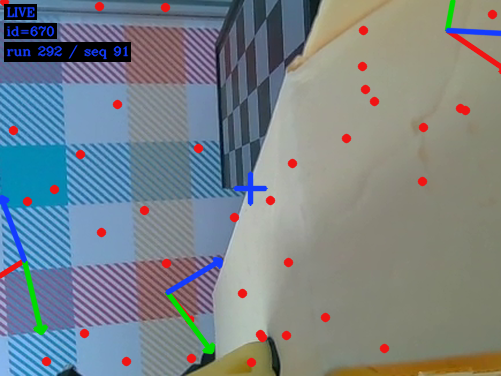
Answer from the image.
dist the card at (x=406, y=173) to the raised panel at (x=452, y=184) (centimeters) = 0.6
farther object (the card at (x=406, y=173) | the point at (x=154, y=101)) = point at (x=154, y=101)
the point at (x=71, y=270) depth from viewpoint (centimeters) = 65.2
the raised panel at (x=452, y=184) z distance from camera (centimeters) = 4.9
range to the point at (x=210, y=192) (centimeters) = 69.4
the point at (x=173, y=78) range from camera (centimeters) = 69.2
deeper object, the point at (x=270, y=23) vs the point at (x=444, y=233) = point at (x=270, y=23)
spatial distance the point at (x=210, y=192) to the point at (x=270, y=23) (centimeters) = 40.9
